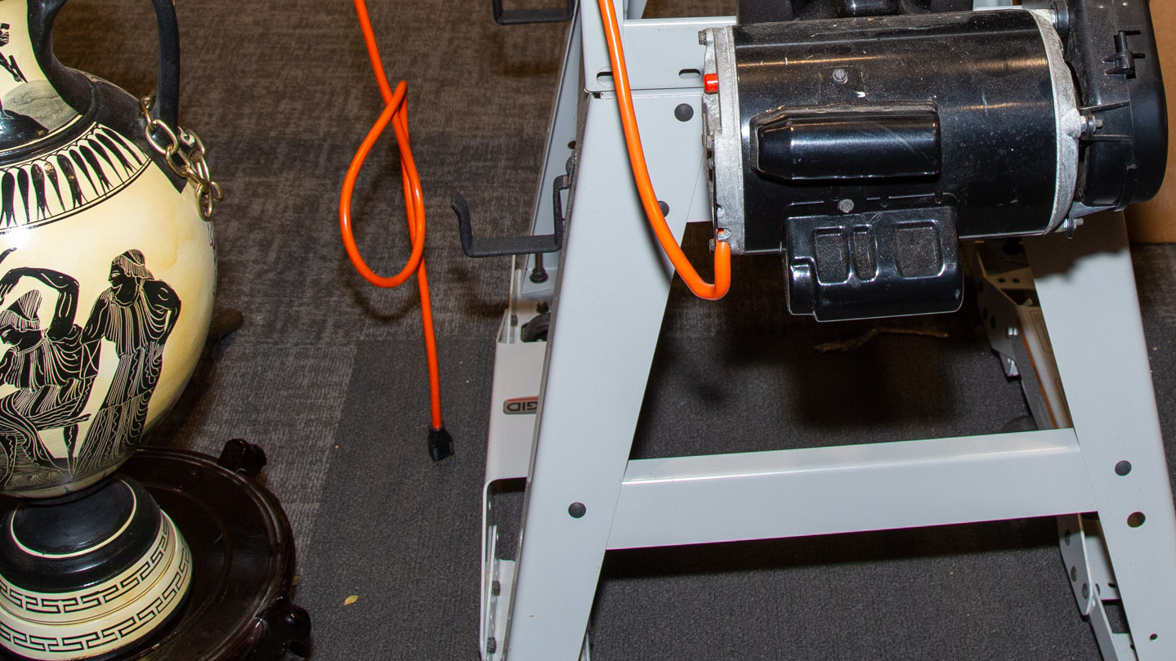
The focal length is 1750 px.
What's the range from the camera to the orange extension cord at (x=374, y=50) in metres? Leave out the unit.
1.43
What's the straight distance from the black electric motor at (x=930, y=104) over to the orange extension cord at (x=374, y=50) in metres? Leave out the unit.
0.55
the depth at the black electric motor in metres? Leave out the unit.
1.09
